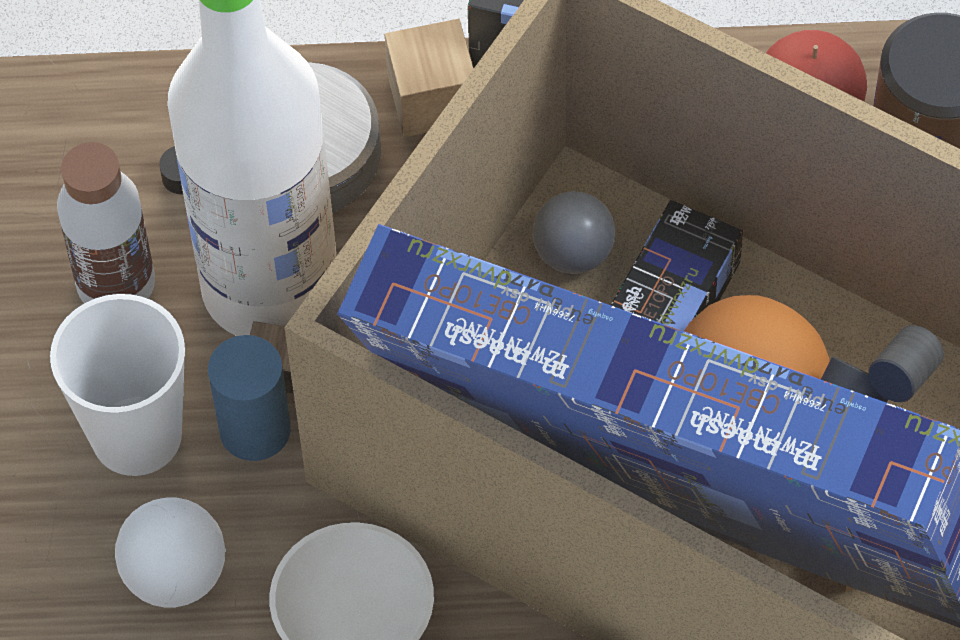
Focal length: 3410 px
The camera sees the cube seen at (426, 71) at a depth of 1.89 metres.
The camera sees the ball seen at (170, 552) at a depth of 1.73 metres.
The camera sees the cup seen at (120, 372) at a depth of 1.81 metres.
The camera sees the spot at (924, 310) at a depth of 1.83 metres.
The camera sees the spot at (471, 527) at a depth of 1.73 metres.
